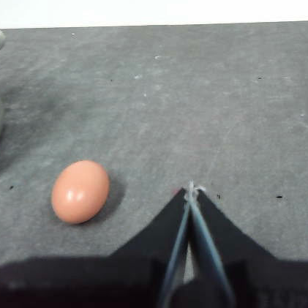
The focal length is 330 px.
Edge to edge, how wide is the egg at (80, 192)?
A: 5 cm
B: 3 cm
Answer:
A
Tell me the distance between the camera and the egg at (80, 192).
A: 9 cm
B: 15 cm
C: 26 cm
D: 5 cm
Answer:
C
